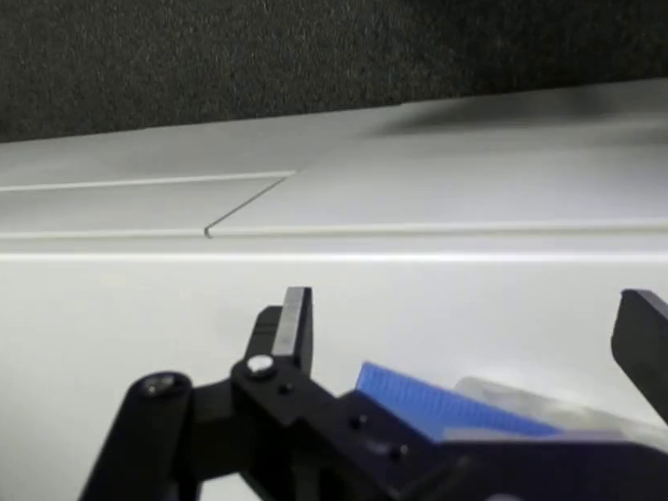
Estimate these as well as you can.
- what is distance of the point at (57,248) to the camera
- About 0.495m.
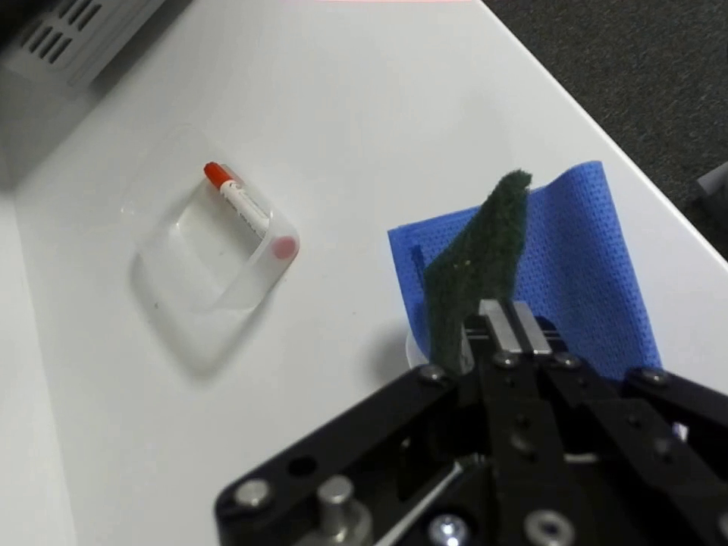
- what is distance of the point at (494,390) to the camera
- About 0.114m.
